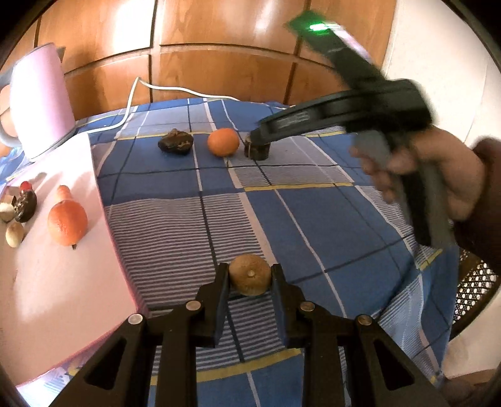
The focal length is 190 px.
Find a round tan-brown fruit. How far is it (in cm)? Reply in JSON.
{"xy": [249, 281], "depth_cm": 10.3}
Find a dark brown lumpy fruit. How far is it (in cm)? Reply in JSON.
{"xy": [175, 142], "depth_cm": 21.4}
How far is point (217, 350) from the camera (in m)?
0.090
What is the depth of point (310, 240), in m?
0.159
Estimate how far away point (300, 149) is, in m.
0.290
